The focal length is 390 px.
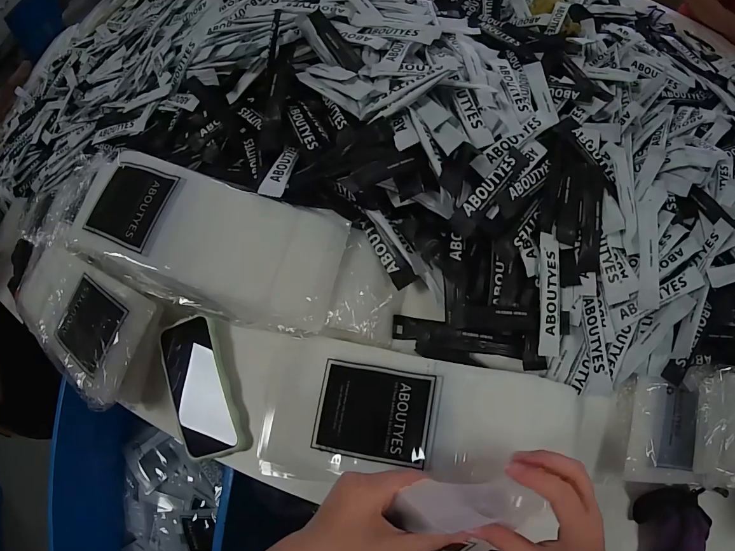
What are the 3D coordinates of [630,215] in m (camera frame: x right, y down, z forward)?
(0.274, -0.068, 0.342)

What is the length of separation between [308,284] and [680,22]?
3.649 feet

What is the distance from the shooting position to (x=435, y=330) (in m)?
0.37

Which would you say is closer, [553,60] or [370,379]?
[370,379]

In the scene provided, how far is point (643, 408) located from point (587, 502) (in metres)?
0.18

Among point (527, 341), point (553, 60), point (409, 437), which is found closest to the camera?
point (409, 437)

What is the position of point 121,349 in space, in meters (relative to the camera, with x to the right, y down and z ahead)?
(-0.274, 0.073, 0.359)

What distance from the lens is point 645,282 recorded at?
1.069ft

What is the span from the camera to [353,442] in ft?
1.08

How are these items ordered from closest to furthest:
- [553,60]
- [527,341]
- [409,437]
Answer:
[409,437] → [527,341] → [553,60]

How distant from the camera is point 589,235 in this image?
1.164ft

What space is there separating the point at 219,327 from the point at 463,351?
26.4cm

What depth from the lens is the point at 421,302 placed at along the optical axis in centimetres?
39.8

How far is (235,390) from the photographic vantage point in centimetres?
39.4

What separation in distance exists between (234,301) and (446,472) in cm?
24.6

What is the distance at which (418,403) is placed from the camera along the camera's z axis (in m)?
0.33

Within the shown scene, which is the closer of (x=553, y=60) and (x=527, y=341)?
(x=527, y=341)

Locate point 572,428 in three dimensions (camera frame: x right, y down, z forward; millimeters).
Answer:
(183, 142, 302)

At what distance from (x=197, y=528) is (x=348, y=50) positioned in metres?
0.86

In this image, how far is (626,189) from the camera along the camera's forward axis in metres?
0.34

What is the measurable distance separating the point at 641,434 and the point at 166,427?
510 millimetres

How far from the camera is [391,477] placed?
0.22 m
